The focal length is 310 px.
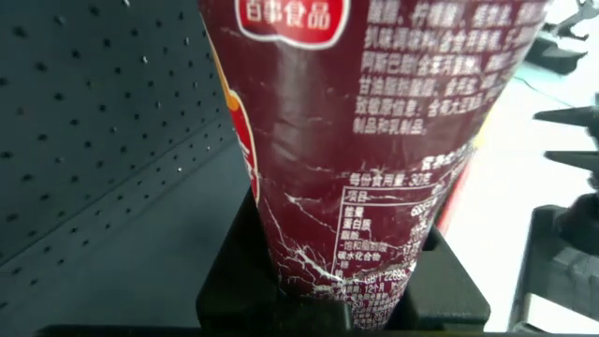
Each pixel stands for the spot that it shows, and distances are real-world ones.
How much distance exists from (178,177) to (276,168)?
36.1 cm

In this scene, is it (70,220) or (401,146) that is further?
(70,220)

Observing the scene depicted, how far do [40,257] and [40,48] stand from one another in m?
0.18

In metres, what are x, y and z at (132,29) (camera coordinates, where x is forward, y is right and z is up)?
(0.249, -0.134, 0.117)

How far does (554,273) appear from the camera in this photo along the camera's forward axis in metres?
0.40

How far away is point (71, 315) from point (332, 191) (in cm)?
33.4

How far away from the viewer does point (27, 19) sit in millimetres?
192

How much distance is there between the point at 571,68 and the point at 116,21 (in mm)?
1511

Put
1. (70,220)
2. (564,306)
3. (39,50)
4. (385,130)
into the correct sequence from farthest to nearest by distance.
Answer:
1. (564,306)
2. (70,220)
3. (39,50)
4. (385,130)

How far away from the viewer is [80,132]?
254 millimetres

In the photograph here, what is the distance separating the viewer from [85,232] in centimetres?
30.4

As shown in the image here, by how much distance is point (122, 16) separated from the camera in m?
0.24

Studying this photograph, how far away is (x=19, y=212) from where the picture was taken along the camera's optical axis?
0.24 m

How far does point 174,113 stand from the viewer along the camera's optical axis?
0.33m

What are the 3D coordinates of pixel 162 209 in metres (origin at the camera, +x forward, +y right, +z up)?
(0.362, -0.160, -0.042)

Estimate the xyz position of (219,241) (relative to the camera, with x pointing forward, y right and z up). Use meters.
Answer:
(0.349, -0.089, -0.076)

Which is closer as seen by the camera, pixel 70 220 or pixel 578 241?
pixel 70 220

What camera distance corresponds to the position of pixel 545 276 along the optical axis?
15.87 inches

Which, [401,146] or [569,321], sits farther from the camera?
[569,321]

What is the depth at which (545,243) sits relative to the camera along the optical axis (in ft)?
1.41

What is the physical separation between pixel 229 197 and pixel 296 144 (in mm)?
354

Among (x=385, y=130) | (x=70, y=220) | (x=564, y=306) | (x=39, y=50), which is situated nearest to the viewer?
(x=385, y=130)

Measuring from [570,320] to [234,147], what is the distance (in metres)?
0.47
